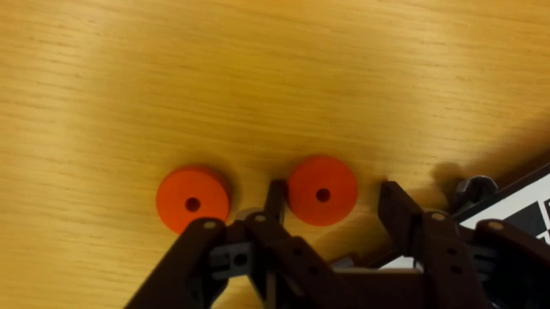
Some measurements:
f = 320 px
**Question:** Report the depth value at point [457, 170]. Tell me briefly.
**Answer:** About 16.9 centimetres.

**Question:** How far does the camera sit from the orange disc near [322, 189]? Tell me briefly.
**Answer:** Around 15.7 centimetres.

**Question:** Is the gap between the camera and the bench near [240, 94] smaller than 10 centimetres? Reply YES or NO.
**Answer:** NO

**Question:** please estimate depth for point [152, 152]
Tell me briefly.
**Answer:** I'd estimate 15.7 centimetres.

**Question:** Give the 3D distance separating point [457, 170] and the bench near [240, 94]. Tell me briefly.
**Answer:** That's roughly 12.2 centimetres.

